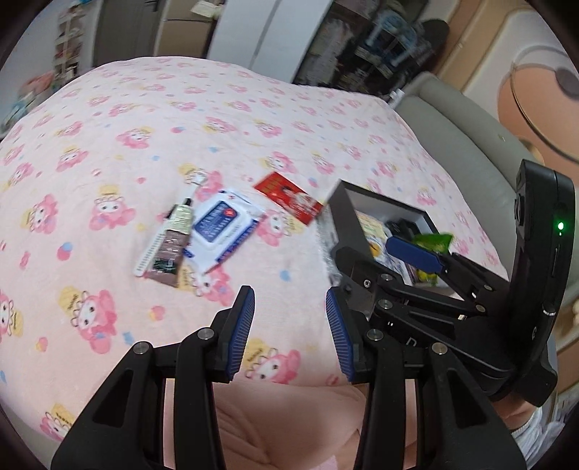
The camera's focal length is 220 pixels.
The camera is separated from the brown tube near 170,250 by 29.0 centimetres.
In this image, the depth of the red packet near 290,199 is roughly 46.3 centimetres.
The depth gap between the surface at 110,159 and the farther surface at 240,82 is 47.4 centimetres.
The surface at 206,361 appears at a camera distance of 6.5 centimetres.
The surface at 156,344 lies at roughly 21.8 centimetres from the camera.
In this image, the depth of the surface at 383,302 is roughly 9.2 centimetres.
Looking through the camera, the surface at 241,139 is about 52.9 centimetres away.
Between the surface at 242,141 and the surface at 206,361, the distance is 54.9 centimetres.
